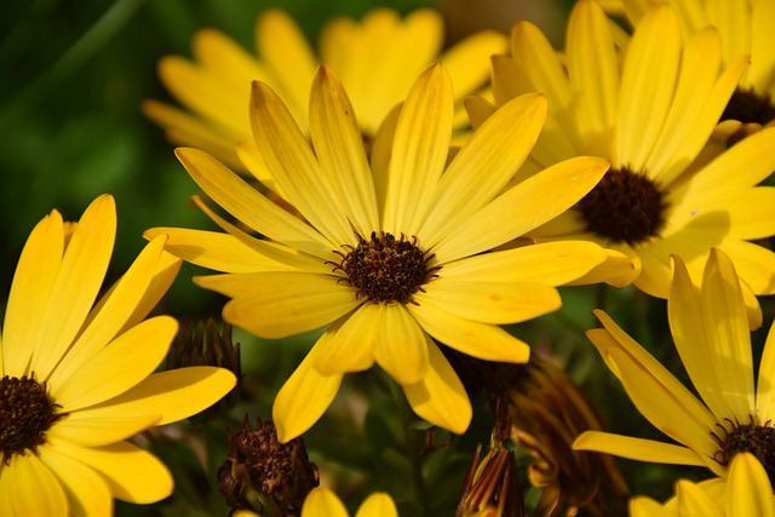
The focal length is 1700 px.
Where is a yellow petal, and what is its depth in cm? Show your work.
Pixel: (75, 282)
Opposite edges: (39, 379), (109, 197)
Span in pixels = sqrt((109 - 39)^2 + (379 - 197)^2) = 195 px
Actual span ≈ 2.7 cm
Depth = focal length * actual span / span in pixels = 1700 * 2.7 / 195 = 23.5 cm
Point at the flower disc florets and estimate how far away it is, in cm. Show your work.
Pixel: (386, 268)
Opposite edges: (339, 264), (437, 269)
Span in pixels = sqrt((437 - 339)^2 + (269 - 264)^2) = 98 px
Actual span ≈ 1.4 cm
Depth = focal length * actual span / span in pixels = 1700 * 1.4 / 98 = 24.3 cm
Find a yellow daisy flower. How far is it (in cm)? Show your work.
Pixel: (388, 242)
Opposite edges: (148, 235), (598, 246)
Span in pixels = sqrt((598 - 148)^2 + (246 - 235)^2) = 450 px
Actual span ≈ 6.2 cm
Depth = focal length * actual span / span in pixels = 1700 * 6.2 / 450 = 23.4 cm
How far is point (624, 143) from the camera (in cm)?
26.1
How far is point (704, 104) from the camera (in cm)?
25.2
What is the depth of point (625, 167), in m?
0.259
